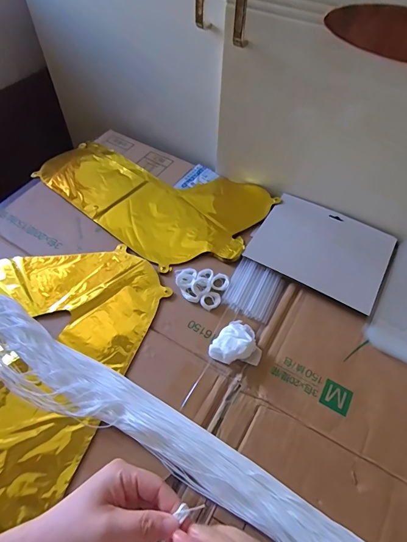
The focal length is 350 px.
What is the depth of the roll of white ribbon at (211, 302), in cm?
48.6
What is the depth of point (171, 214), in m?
0.607
